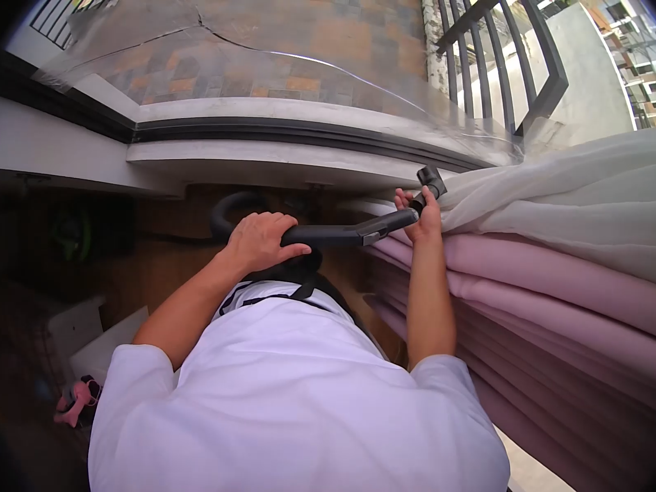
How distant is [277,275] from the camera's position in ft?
1.700

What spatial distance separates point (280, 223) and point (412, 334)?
0.973 feet

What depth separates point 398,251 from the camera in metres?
0.720

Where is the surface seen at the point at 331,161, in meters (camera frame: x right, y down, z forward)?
(0.009, -0.247, 0.709)

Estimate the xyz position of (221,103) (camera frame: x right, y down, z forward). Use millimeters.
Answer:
(-334, -440, 642)

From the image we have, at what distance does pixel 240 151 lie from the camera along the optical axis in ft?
2.181

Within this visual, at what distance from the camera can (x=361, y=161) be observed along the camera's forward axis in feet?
2.345

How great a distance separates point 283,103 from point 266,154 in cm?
17.2

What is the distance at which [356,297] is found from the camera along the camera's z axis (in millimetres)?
1338

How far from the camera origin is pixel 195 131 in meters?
0.633

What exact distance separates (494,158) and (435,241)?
0.423 metres

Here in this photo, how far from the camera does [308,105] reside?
67.7cm

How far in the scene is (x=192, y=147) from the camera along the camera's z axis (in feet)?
2.075

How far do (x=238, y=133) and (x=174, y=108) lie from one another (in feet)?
0.844

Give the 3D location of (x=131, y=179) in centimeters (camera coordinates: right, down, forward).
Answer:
(-72.9, -24.5, 70.2)

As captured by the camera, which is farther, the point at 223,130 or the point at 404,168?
the point at 404,168

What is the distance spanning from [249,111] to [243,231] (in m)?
0.464

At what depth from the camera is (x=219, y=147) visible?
0.651m

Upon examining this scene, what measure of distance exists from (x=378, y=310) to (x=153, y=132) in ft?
4.149
